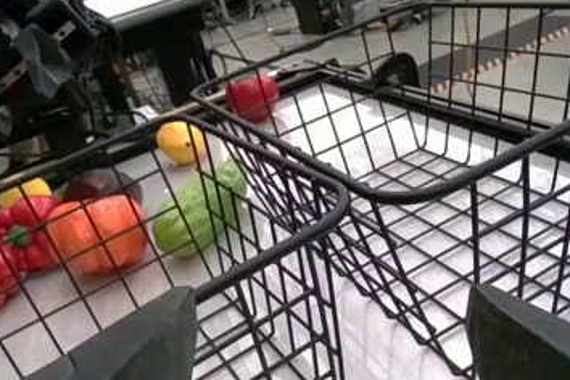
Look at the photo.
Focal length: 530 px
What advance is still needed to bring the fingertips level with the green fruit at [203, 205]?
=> 33.1 centimetres.
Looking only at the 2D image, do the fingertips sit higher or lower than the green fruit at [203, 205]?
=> Lower.
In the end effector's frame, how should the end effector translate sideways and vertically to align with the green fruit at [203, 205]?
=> Left 8.2 centimetres / down 9.0 centimetres.
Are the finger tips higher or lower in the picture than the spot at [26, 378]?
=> Higher.
